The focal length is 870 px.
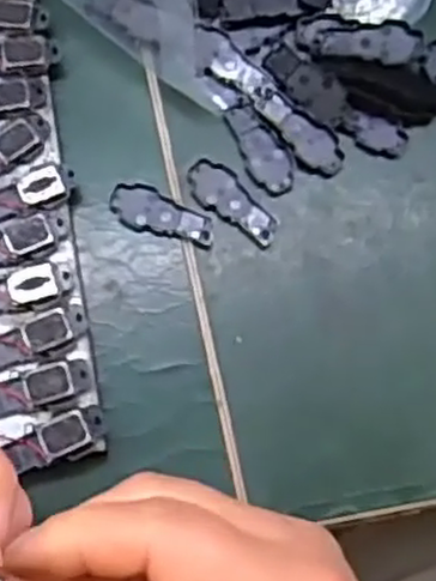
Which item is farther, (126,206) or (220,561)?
(126,206)

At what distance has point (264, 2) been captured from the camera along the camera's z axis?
34.2 centimetres

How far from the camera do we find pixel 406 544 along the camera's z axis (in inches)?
18.11

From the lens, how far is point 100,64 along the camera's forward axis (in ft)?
1.10

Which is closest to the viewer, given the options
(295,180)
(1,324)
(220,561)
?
(220,561)

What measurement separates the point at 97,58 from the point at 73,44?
0.037 feet

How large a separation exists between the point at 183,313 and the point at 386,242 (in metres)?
0.08

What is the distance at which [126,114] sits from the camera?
330 millimetres

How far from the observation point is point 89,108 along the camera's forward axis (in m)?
0.33

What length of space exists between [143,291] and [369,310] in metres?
0.08

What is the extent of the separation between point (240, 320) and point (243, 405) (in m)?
0.03

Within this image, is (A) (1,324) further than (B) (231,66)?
No

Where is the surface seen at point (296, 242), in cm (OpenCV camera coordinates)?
(2.8, -1.7, 31.8)

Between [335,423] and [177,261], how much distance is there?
7.8 cm

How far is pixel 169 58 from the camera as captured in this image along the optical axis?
0.32 meters

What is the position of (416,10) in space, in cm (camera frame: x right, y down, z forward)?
(7.5, -10.7, 34.5)

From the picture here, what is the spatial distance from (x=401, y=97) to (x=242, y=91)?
5.9 centimetres

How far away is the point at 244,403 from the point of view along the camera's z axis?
0.30 m

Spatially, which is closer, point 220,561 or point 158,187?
point 220,561

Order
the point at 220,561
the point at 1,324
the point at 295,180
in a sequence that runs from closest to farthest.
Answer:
the point at 220,561 → the point at 1,324 → the point at 295,180

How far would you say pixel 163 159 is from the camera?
32.5 cm

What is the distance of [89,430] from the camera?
282 mm

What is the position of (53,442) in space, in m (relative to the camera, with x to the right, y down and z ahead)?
(-0.053, 0.049, 0.278)
